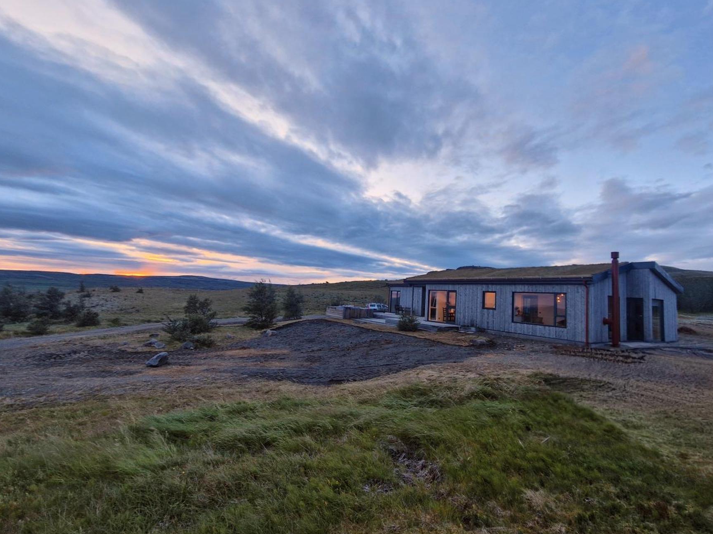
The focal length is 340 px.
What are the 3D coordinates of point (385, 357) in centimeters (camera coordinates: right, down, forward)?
(112, 348, 1265)

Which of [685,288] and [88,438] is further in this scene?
[685,288]

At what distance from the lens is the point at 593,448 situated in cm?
479

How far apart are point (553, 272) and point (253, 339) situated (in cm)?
1656

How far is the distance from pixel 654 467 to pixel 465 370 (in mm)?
5116

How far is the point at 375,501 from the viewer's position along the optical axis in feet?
11.6

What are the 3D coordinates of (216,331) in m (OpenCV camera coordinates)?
(-8.81, 4.16, 21.82)

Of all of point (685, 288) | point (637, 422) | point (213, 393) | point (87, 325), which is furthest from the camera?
point (685, 288)

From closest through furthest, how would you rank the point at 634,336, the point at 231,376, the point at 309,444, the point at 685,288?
the point at 309,444 < the point at 231,376 < the point at 634,336 < the point at 685,288

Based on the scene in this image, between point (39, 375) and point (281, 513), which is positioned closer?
point (281, 513)

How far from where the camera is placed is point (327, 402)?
6.81 meters

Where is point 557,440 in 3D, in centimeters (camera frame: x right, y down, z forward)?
(310, 268, 500)

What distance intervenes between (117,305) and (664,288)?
49381 mm

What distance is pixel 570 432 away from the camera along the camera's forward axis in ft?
17.6

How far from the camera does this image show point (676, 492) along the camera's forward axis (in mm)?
3698

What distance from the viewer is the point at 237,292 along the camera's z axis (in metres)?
66.1

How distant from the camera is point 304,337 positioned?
18464 millimetres

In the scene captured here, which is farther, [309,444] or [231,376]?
[231,376]

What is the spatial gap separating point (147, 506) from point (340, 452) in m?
2.15

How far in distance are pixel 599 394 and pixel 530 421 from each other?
3.33 metres

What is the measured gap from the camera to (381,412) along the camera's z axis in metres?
5.84

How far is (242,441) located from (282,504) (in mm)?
1748

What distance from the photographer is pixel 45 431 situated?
20.2 ft
